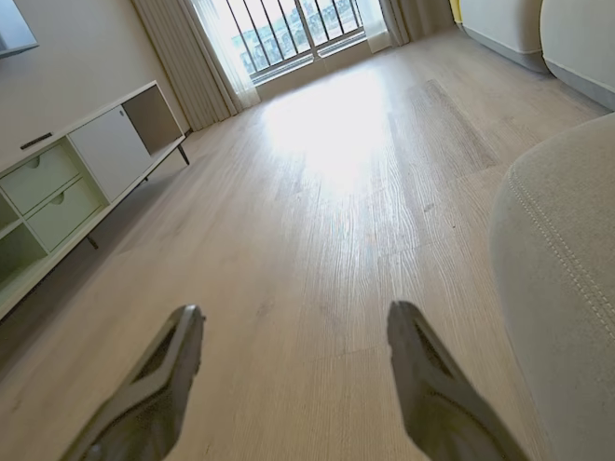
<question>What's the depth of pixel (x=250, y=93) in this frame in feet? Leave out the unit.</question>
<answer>12</answer>
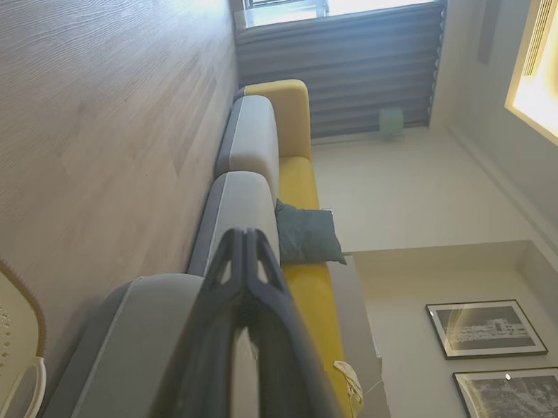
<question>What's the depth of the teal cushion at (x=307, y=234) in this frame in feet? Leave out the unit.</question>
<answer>7</answer>
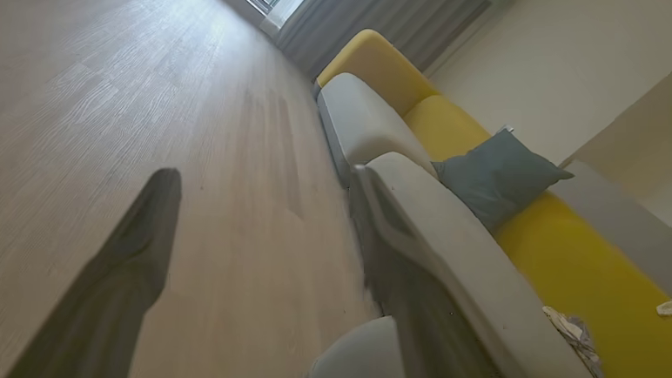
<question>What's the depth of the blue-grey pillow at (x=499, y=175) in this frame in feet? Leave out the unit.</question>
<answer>7</answer>
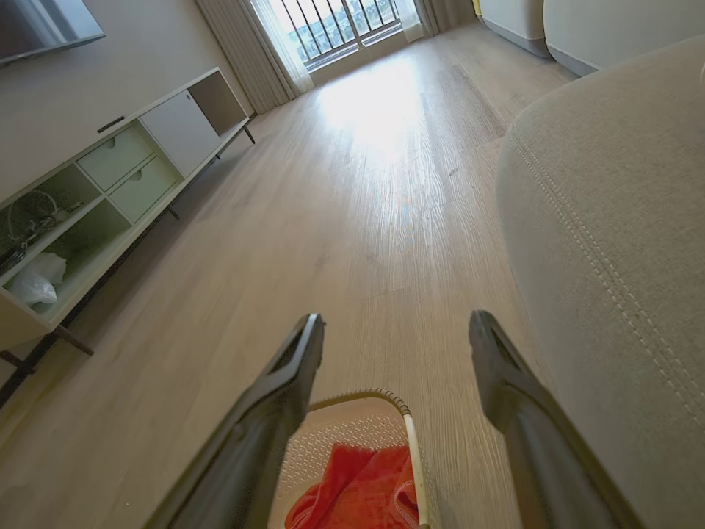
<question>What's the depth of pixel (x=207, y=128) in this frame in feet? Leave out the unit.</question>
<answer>7</answer>
